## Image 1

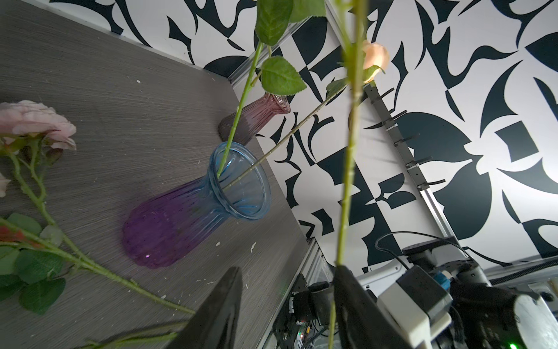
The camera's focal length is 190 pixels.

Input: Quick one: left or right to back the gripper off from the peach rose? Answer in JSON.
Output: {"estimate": "left"}
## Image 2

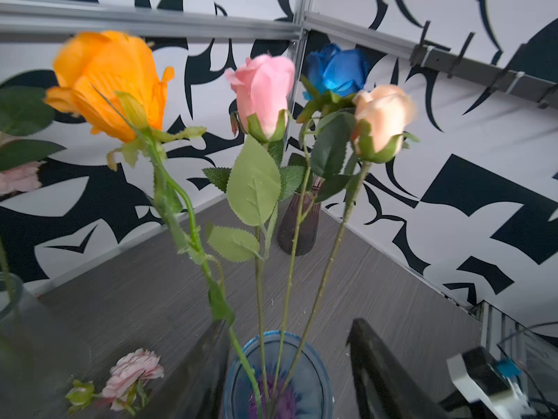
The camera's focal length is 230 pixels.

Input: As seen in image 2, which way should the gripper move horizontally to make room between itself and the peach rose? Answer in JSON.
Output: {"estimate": "right"}
